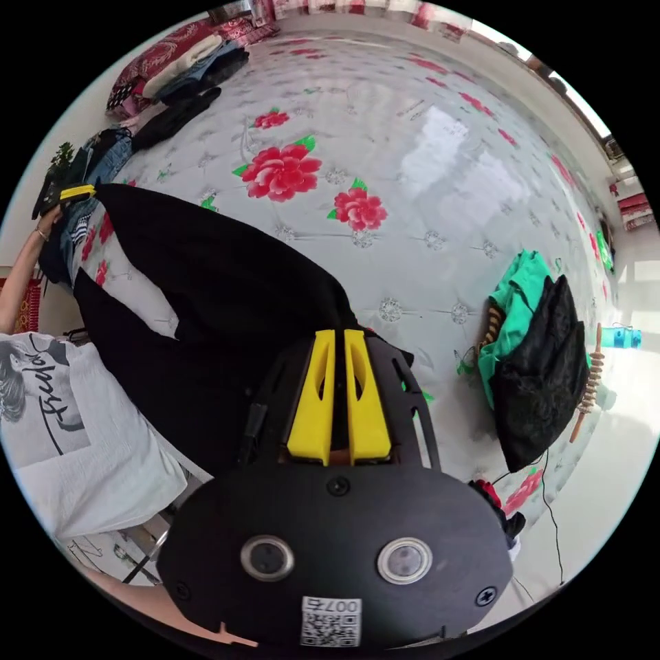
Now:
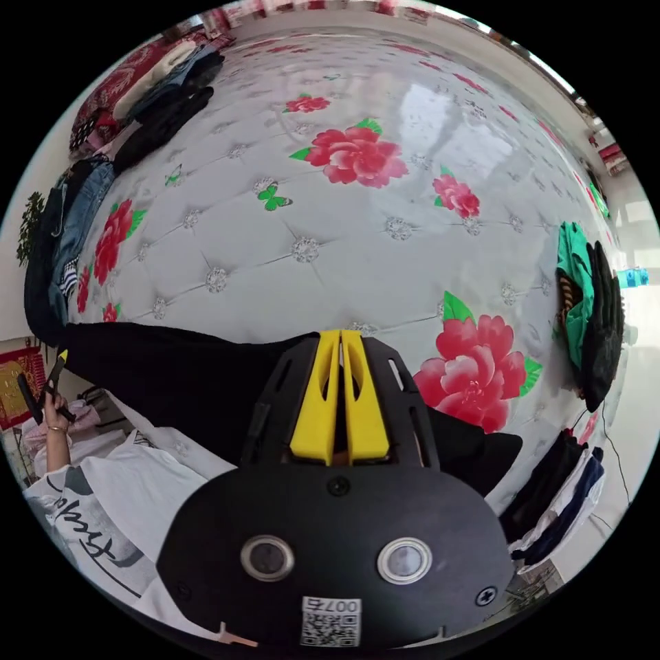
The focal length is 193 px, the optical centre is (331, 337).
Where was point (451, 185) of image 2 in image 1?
[358, 200]
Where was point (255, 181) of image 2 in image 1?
[205, 192]
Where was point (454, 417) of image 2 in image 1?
hidden
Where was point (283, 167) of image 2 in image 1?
[225, 182]
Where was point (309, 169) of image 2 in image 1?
[240, 185]
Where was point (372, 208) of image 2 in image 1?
[268, 220]
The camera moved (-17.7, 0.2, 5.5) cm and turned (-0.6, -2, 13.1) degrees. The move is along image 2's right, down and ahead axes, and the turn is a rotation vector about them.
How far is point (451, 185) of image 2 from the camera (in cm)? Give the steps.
Same point in image 1: (358, 200)
Lens distortion: too large to triangulate
Depth by eye ≈ 19.9 cm
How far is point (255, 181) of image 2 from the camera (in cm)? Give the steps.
Same point in image 1: (205, 192)
Lens distortion: too large to triangulate
Depth by eye ≈ 20.6 cm
